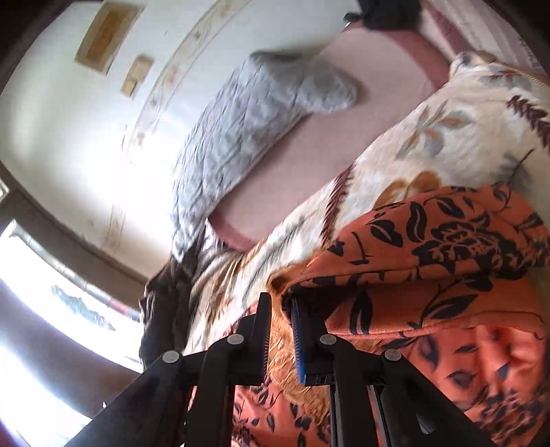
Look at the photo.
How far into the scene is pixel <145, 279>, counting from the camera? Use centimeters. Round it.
117 cm
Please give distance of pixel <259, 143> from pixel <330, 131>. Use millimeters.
145 mm
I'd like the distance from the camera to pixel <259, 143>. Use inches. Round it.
15 in
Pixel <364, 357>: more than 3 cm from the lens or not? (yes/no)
yes
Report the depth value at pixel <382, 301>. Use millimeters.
105 mm
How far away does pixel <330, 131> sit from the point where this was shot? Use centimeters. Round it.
38 cm
